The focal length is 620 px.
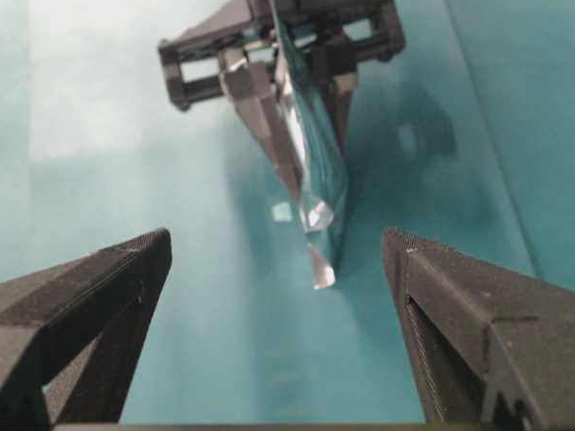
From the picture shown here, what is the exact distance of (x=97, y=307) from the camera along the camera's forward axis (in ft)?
0.36

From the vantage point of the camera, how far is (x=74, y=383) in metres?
0.12

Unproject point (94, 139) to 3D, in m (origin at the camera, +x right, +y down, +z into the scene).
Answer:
(-0.149, -0.059, 0.480)

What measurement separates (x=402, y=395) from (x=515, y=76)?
0.24m

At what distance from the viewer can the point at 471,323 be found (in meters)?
0.10

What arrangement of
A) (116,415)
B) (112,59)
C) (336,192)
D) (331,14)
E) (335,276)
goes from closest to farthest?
(116,415) < (336,192) < (331,14) < (335,276) < (112,59)

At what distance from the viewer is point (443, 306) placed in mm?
108

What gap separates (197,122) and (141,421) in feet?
0.71

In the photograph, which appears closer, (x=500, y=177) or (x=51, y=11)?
(x=500, y=177)

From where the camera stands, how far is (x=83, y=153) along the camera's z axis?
1.566ft

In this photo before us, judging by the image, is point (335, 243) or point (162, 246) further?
point (335, 243)

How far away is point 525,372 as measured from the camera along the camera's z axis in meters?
0.08

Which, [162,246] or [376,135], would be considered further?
[376,135]

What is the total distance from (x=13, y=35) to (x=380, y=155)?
1.087ft

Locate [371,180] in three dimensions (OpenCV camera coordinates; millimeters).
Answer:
(58, -24, 434)

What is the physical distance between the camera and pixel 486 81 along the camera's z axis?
17.66 inches

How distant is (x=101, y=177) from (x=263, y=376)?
0.19 meters

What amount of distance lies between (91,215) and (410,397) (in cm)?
25.7

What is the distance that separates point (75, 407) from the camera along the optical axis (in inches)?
4.60

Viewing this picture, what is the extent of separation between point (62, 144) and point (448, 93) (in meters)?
0.29

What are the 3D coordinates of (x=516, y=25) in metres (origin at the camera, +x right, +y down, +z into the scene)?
(0.168, -0.139, 0.461)

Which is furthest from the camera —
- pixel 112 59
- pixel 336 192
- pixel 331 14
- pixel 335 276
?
pixel 112 59

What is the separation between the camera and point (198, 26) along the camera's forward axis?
1.180 feet
